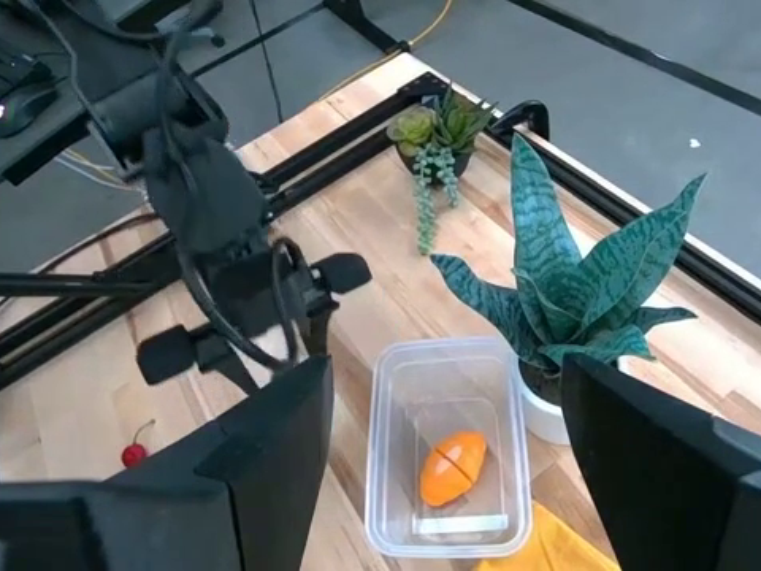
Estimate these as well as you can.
| the yellow cloth @ [555, 546] alignment move from the gripper's centerline | 109 millimetres right; 281 millimetres down. |
